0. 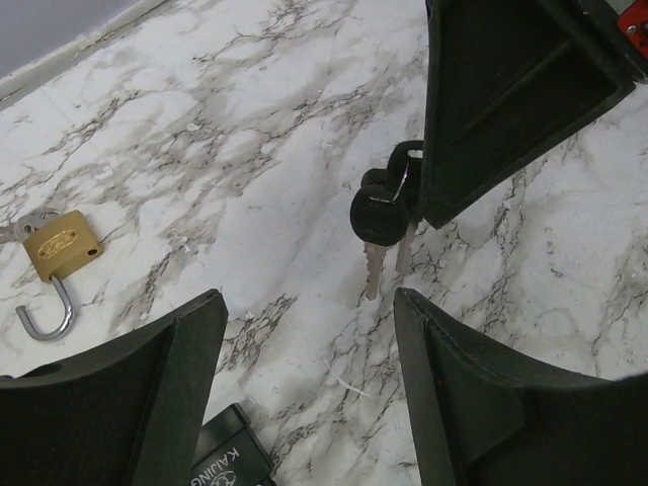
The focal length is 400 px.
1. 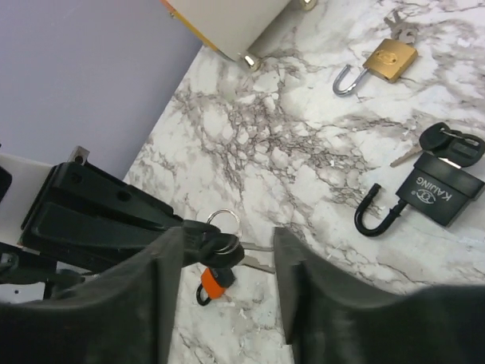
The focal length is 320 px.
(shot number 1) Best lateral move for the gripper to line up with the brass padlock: right.
